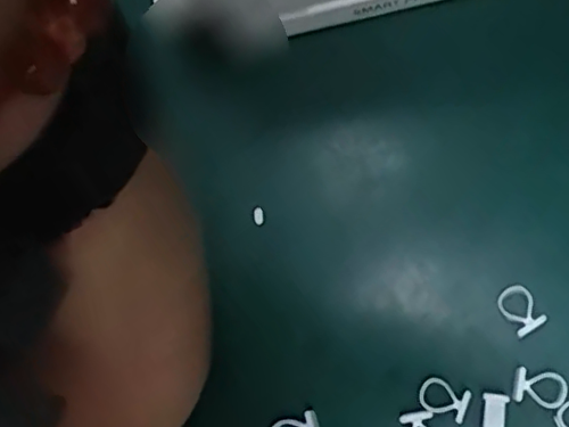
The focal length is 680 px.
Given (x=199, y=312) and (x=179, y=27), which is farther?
(x=179, y=27)

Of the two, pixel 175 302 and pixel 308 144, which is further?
pixel 308 144

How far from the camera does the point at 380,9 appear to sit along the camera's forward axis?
0.946ft

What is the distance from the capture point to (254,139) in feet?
1.143

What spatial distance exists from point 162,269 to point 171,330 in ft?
0.089

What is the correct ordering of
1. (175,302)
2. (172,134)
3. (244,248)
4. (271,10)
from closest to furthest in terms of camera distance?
(175,302) < (271,10) < (172,134) < (244,248)

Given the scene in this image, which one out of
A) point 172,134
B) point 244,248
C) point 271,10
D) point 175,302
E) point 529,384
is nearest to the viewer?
point 175,302

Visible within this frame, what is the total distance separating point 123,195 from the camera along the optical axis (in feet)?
0.405

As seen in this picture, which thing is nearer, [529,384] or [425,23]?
[529,384]

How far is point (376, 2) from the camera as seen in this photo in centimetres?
28.4

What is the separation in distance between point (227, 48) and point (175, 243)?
17.1 centimetres

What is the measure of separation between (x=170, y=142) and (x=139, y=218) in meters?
0.205

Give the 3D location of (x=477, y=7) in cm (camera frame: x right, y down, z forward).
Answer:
(8.4, -9.0, 29.3)

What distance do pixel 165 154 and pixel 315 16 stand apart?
10.2 cm

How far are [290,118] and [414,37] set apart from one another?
78 millimetres

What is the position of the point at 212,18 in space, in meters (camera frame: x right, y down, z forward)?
(-0.030, -0.083, 0.292)

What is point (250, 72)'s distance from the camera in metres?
0.321

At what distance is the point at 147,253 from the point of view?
143 mm

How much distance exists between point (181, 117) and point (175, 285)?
170mm

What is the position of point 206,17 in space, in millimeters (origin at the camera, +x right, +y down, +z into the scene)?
(-33, -82, 290)

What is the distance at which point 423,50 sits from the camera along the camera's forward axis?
1.007 ft

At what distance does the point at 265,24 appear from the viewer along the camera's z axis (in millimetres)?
297

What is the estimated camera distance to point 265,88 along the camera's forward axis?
13.06 inches
